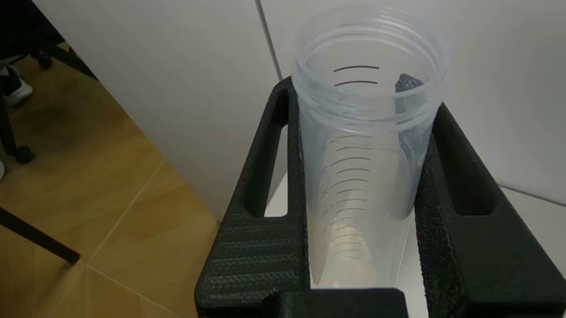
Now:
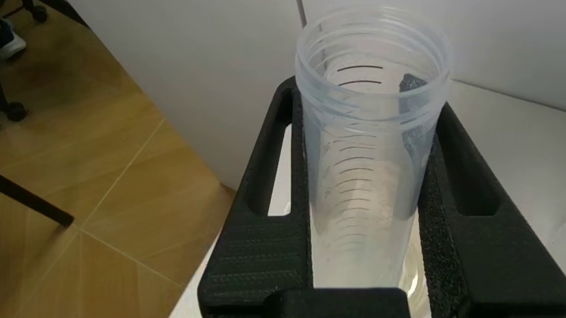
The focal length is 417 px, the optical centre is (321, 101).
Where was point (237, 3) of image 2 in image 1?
[237, 92]
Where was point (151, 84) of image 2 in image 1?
[159, 138]
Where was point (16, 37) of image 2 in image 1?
[23, 84]
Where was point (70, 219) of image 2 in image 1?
[77, 256]
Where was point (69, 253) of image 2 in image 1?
[76, 288]
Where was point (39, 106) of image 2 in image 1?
[45, 149]
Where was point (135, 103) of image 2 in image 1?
[136, 145]
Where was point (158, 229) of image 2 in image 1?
[159, 264]
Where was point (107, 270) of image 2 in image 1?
[113, 304]
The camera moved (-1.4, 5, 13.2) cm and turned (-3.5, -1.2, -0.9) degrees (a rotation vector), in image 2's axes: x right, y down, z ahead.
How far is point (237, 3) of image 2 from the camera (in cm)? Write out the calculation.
In image 1: (237, 92)
Lens distortion: small
With the camera's turn undone = (237, 92) rotated by (3.5, 1.2, 0.9) degrees = (246, 65)
Shift in y = 65 − 3 = 62 px
Pixels from centre = 65 − 101 = -36 px
Depth = (focal length × move down − pixels from centre × move ahead) / shift = (417 × 5 − (-36) × 13.2) / 62 = (2085 − (-475.2)) / 62 = 2560.2 / 62 = 41.3 cm
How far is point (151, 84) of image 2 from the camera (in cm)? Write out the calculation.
In image 1: (159, 138)
Lens distortion: small
With the camera's turn undone = (159, 138) rotated by (3.5, 1.2, 0.9) degrees = (169, 110)
Shift in y = 110 − 84 = 26 px
Pixels from centre = 110 − 101 = 9 px
Depth = (focal length × move down − pixels from centre × move ahead) / shift = (417 × 5 − 9 × 13.2) / 26 = (2085 − 118.8) / 26 = 1966.2 / 26 = 75.6 cm
